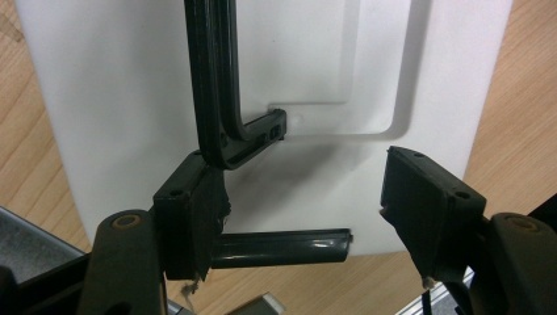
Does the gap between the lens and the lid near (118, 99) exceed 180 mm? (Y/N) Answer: N.
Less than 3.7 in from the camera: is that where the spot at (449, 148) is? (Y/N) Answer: N.
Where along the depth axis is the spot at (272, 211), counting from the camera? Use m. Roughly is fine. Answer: 0.13 m.
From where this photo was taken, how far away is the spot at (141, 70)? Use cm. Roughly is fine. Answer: 11 cm.
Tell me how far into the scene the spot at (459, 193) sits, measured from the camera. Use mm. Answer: 71 mm.
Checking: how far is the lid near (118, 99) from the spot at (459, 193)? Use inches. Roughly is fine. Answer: 5 in.
